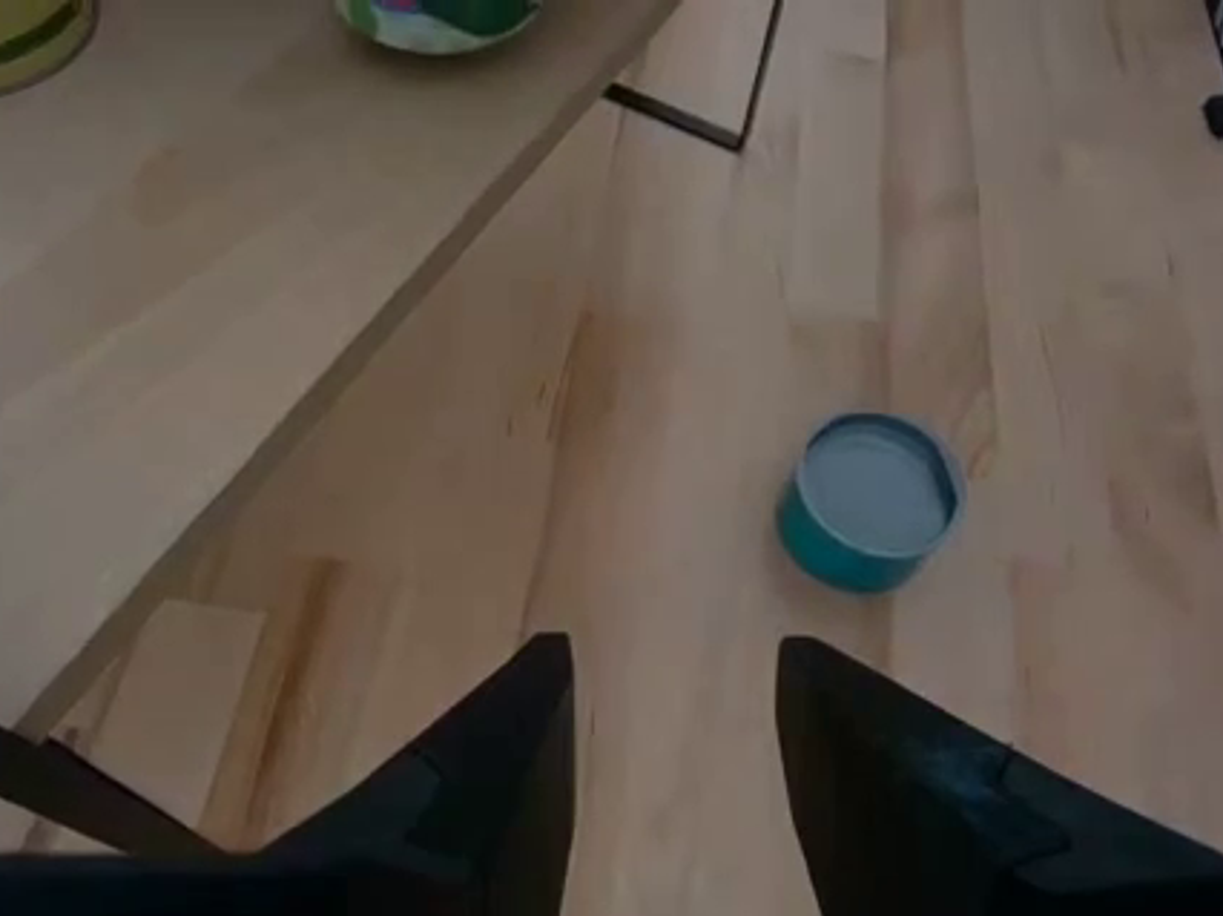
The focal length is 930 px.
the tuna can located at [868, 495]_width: 0.061 m
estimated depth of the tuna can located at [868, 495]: 0.347 m
